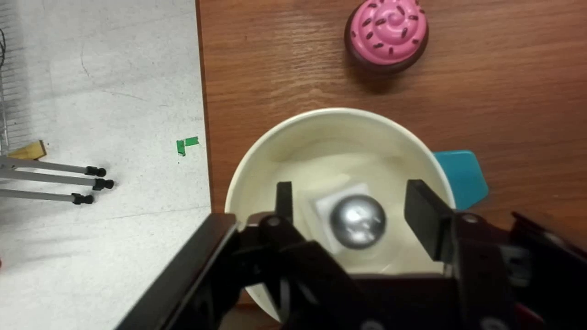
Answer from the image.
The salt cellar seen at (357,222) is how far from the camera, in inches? 8.8
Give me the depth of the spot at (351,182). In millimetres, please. 240
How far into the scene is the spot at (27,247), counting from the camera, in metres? 1.072
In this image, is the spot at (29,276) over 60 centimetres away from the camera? Yes
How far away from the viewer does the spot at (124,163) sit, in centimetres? 103.6
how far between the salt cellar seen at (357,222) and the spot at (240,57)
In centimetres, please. 14.7
